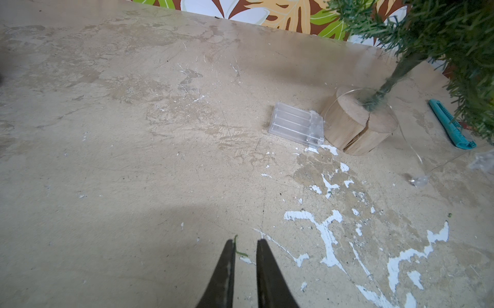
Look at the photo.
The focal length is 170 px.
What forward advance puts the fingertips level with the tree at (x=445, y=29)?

0.122 meters

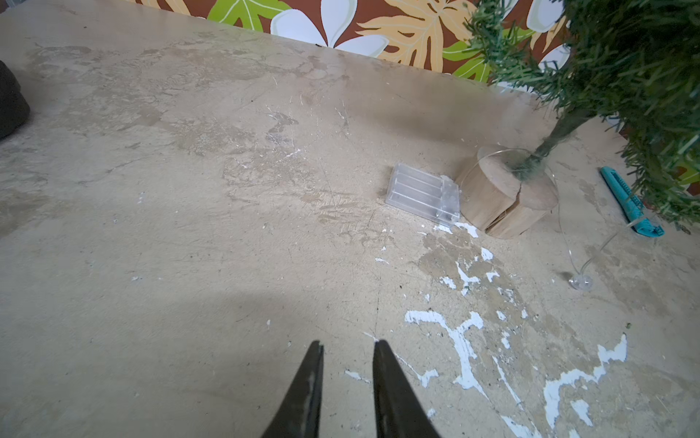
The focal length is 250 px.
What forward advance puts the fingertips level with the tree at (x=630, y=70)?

0.116 meters

